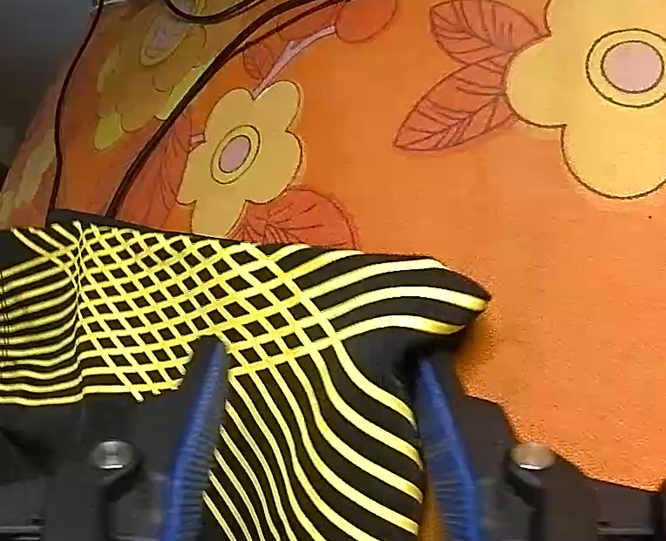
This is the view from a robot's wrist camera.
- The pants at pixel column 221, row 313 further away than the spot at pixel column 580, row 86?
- Yes.
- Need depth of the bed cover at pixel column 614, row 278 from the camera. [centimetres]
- 10.8 cm.
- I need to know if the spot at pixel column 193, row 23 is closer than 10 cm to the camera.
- No.
